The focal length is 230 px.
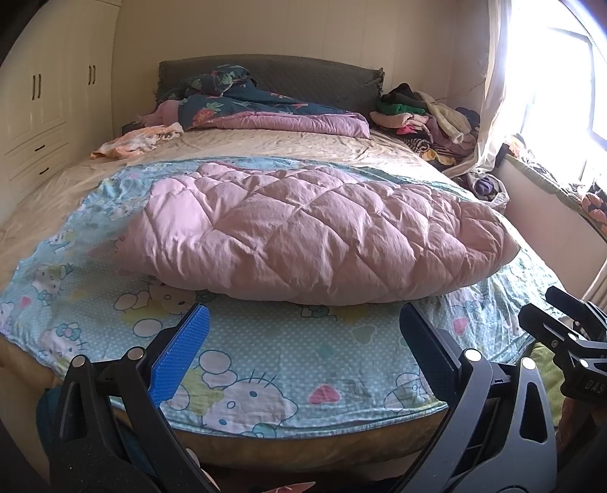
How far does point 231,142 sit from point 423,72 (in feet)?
8.035

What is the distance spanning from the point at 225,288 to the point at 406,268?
0.193 meters

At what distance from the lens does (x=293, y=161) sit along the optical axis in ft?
2.408

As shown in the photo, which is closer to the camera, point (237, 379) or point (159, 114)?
point (237, 379)

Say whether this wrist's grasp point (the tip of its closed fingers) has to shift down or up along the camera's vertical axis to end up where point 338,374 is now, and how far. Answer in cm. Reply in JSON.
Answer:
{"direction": "down", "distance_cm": 10.4}

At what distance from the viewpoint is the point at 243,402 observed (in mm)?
182

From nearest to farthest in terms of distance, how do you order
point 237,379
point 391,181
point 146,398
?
point 146,398, point 237,379, point 391,181

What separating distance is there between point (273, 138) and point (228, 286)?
3.252ft

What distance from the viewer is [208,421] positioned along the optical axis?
0.160 metres

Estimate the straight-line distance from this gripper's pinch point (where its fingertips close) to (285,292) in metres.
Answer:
0.103

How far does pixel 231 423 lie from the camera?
0.164 m

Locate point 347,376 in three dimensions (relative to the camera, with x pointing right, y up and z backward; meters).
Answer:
(0.047, -0.141, -0.214)

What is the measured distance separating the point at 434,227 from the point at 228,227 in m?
0.265

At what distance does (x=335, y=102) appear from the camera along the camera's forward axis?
1.857 meters

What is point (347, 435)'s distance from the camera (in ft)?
0.550

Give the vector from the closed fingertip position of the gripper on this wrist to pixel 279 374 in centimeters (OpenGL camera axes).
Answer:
(-2.4, -10.0, -7.8)

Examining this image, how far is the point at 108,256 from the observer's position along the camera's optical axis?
277 mm

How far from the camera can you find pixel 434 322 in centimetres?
27.2

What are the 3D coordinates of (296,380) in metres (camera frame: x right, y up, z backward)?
(-0.006, -0.140, -0.207)

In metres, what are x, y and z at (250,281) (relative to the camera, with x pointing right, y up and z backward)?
(-0.050, -0.039, -0.220)

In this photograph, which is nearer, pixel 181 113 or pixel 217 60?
pixel 181 113

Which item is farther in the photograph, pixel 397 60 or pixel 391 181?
pixel 397 60

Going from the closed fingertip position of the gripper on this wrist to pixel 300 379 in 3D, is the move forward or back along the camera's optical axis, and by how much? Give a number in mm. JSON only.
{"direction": "forward", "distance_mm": 77}

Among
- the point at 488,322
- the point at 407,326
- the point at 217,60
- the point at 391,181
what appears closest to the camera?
the point at 407,326

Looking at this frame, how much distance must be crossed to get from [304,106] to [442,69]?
2076mm

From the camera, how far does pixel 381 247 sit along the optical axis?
24.2 centimetres

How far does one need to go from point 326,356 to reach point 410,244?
0.523 feet
